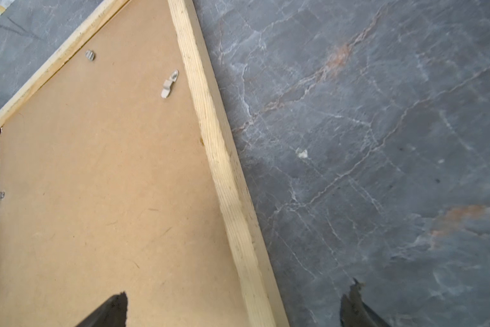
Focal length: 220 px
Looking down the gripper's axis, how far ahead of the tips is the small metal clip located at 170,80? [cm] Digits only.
12.6
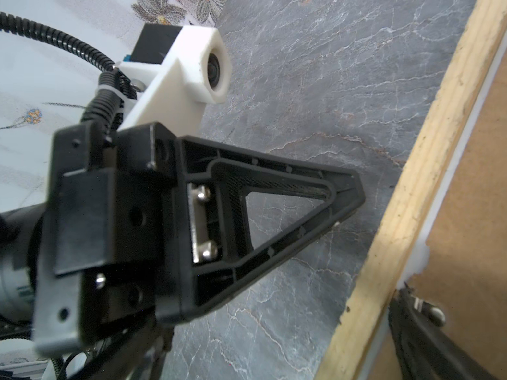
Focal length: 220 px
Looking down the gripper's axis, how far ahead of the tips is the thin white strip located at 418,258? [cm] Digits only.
1.2
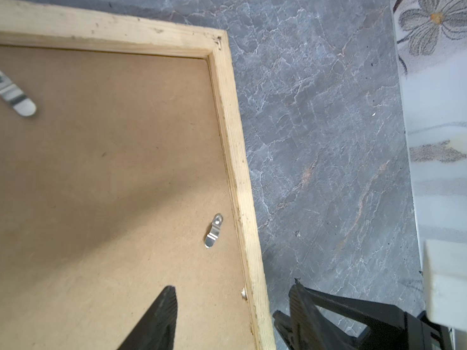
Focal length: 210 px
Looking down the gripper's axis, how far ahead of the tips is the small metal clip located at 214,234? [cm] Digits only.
5.9
